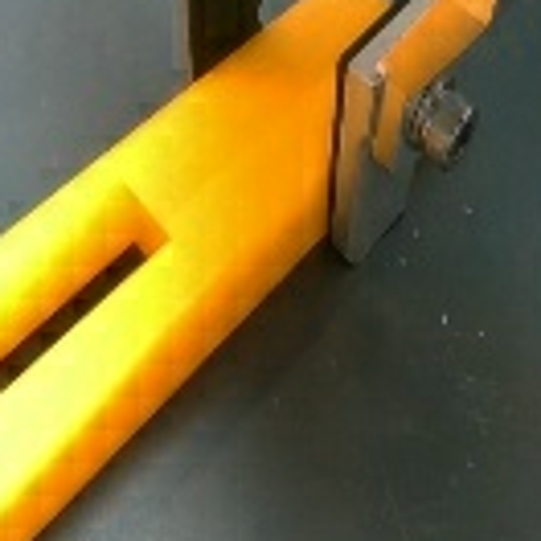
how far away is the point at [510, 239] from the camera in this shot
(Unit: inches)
6 in.
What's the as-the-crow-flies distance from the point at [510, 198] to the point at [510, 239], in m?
0.01 m.
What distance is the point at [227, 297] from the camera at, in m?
0.13 m.
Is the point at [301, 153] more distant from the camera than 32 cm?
No.
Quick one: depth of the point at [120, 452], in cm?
12 cm.
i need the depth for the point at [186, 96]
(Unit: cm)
14 cm.
